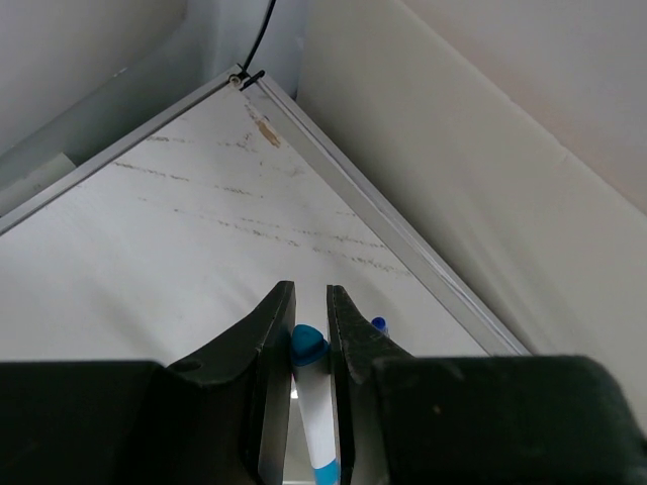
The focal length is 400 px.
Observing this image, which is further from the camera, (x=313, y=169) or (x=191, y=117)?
(x=313, y=169)

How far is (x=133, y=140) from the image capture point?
13.84 inches

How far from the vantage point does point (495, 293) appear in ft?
1.361

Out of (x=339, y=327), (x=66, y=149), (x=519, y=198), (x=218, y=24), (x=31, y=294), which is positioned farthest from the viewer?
(x=218, y=24)

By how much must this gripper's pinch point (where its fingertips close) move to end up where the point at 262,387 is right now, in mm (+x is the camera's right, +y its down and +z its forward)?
(-6, 9, -77)

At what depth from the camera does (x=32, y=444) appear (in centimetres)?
3.0

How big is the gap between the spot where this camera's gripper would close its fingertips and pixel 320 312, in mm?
198

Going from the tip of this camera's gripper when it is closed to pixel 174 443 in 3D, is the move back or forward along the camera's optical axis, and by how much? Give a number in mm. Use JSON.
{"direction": "back", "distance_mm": 108}

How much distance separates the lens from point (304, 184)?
367 millimetres

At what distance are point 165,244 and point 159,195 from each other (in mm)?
41

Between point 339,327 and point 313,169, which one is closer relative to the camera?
point 339,327

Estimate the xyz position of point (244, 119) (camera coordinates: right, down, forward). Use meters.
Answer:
(-0.075, -0.117, 0.360)

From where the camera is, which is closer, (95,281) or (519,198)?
(95,281)

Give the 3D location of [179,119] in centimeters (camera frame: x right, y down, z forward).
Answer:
(-12.6, -11.0, 33.8)

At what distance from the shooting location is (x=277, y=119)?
384 mm

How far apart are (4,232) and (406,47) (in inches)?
12.87

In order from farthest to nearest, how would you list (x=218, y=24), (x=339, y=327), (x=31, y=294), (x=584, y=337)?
1. (x=218, y=24)
2. (x=584, y=337)
3. (x=31, y=294)
4. (x=339, y=327)

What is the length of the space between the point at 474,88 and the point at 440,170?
8.8cm

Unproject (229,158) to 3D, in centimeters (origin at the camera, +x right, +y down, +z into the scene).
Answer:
(-8.5, -7.9, 34.7)

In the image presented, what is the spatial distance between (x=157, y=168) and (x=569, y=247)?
0.335m

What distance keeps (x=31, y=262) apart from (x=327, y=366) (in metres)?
0.258

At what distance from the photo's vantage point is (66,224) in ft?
0.946

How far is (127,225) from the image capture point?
30.4 centimetres

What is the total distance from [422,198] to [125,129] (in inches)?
13.54

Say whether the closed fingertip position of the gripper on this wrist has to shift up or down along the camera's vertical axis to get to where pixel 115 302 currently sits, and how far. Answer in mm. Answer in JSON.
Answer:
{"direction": "down", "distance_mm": 24}

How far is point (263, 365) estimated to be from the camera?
0.249ft

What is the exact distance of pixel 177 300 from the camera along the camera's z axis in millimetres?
304
